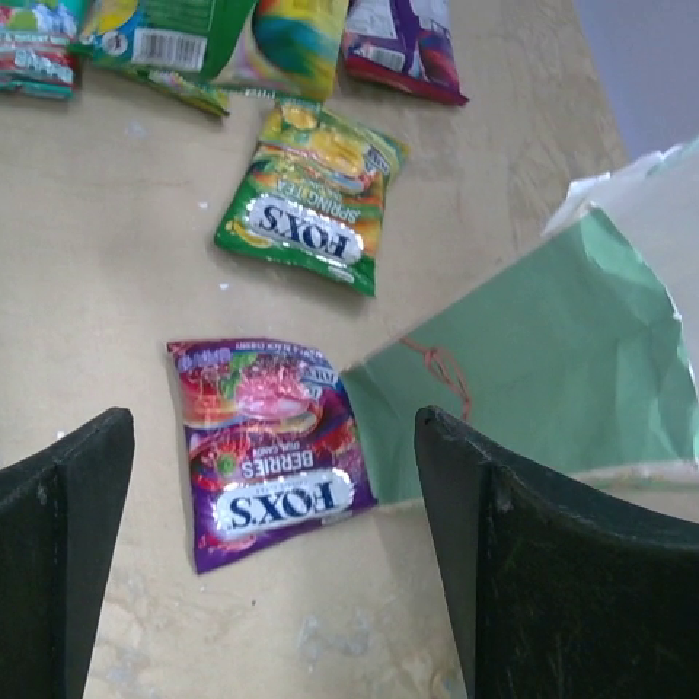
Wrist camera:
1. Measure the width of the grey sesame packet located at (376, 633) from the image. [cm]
Grey sesame packet not visible
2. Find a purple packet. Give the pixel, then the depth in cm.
(265, 444), 39.5 cm
